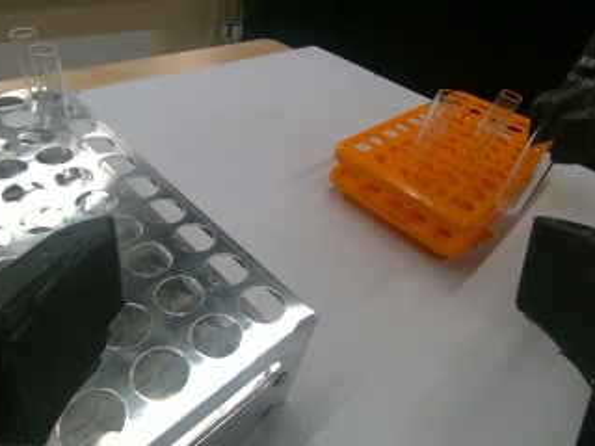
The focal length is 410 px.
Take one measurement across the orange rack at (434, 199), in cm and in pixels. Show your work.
Physical size ≈ 12.0 cm
Edges: (356, 134), (499, 192)
Apparent size = √((499 − 356)² + (192 − 134)²) = 154 px
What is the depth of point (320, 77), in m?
0.56
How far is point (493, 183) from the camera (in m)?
0.32
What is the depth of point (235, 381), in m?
0.14
